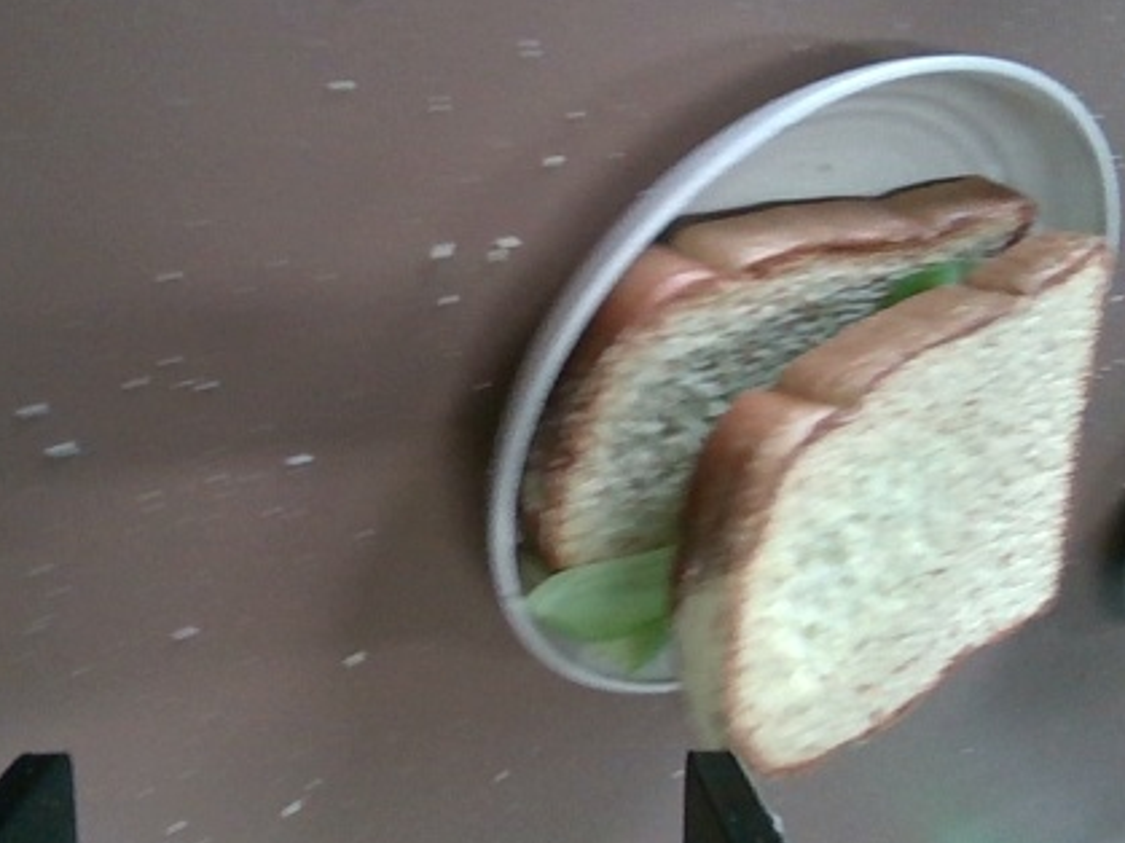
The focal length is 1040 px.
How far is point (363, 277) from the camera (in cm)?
23.1
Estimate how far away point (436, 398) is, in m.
0.259
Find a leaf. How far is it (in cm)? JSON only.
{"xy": [597, 600], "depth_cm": 28.3}
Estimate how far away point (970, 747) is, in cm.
54.0
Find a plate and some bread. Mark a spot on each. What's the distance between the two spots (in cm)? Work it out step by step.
Plate: at (884, 127), depth: about 26.2 cm
Bread: at (879, 498), depth: about 26.1 cm
Offset in the image plane: about 9.4 cm
Depth offset = 26.2 - 26.1 = 0.1 cm
Distance = sqrt(offset in the image plane^2 + depth offset^2) = sqrt(9.4^2 + 0.1^2) = 9.4 cm
